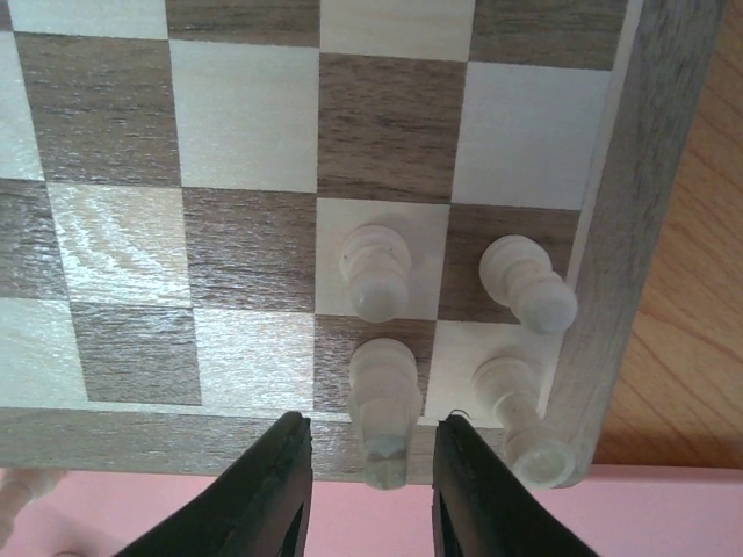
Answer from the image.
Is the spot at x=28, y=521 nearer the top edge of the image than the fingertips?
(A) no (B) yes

(A) no

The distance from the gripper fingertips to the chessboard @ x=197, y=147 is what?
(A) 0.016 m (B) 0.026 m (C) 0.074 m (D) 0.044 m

(C) 0.074 m

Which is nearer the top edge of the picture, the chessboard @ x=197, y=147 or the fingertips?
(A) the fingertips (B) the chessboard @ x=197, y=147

(B) the chessboard @ x=197, y=147

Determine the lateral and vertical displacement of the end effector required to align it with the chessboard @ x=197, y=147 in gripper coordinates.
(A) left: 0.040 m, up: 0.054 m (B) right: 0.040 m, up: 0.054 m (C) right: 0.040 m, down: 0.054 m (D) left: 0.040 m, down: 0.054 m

(A) left: 0.040 m, up: 0.054 m

